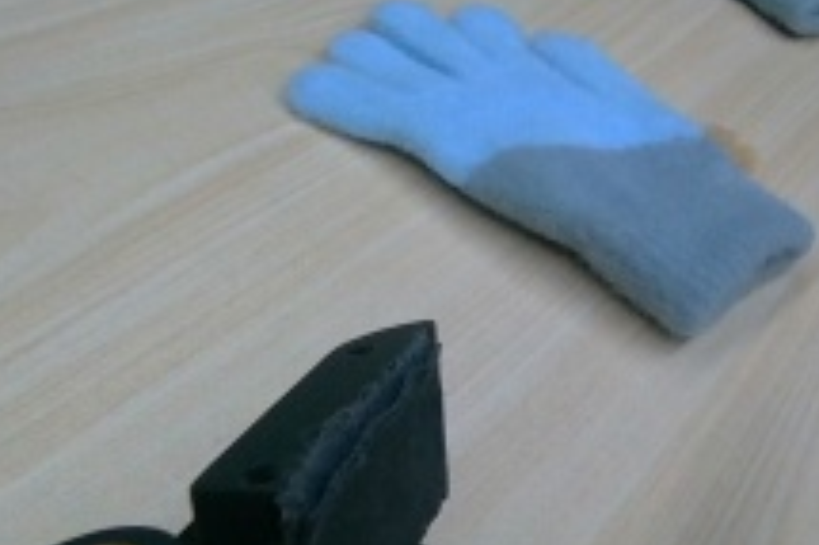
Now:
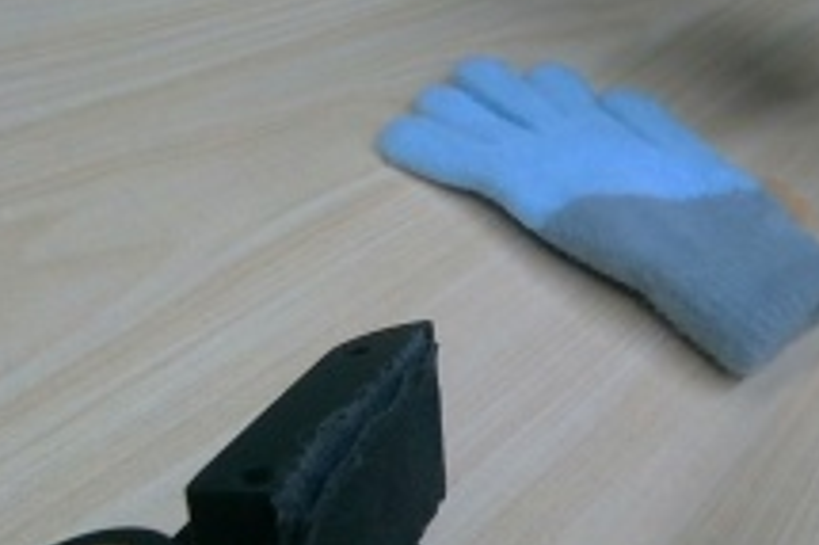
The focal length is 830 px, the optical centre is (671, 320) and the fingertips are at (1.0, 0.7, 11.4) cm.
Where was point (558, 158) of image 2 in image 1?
[484, 107]
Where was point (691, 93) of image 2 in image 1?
[633, 35]
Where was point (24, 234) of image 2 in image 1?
out of view
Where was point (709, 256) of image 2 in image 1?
[648, 210]
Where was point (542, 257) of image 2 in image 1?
[468, 215]
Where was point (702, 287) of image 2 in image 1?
[641, 244]
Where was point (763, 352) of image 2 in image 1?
[708, 312]
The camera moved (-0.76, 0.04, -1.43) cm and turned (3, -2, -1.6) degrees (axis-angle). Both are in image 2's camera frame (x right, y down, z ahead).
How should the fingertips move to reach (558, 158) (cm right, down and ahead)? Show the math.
In image 1: (484, 107)
Lens distortion: small
Corrected for the turn = (484, 107) rotated by (-3, 2, 1.6) degrees = (522, 149)
Disparity in x = 522 − 558 = -36 px
Pixels from centre = 522 − 671 = -149 px
Depth = (focal length × move right − pixels from centre × move ahead) / disparity = (830 × (-0.76) − (-149) × (-1.43)) / (-36) = (-630.8 − 213.07) / (-36) = -843.87 / (-36) = 23.4 cm
Right of the camera = (x − centre x) × depth / focal length = (558 − 671) × 23.4 / 830 = -3.2 cm
Down from the camera = (y − centre y) × depth / focal length = (158 − 320) × 23.4 / 830 = -4.6 cm
From the fingertips = (right, down, depth) − fingertips = (-3.2, -4.6, 23.4) − (1.0, 0.7, 11.4) = (-4.2, -5.3, 12.0) cm
Between the fingers? no
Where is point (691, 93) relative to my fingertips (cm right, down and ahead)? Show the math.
In image 1: (633, 35)
Lens distortion: small
Corrected for the turn = (633, 35) rotated by (-3, 2, 1.6) degrees = (670, 82)
Disparity in x = 670 − 691 = -21 px
Pixels from centre = 670 − 671 = -1 px
Depth = (focal length × move right − pixels from centre × move ahead) / disparity = (830 × (-0.76) − (-1) × (-1.43)) / (-21) = (-630.8 − 1.43) / (-21) = -632.23 / (-21) = 30.1 cm
Right of the camera = (x − centre x) × depth / focal length = (691 − 671) × 30.1 / 830 = 0.7 cm
Down from the camera = (y − centre y) × depth / focal length = (93 − 320) × 30.1 / 830 = -8.2 cm
From the fingertips = (right, down, depth) − fingertips = (0.7, -8.2, 30.1) − (1.0, 0.7, 11.4) = (-0.3, -8.9, 18.7) cm
Between the fingers? no
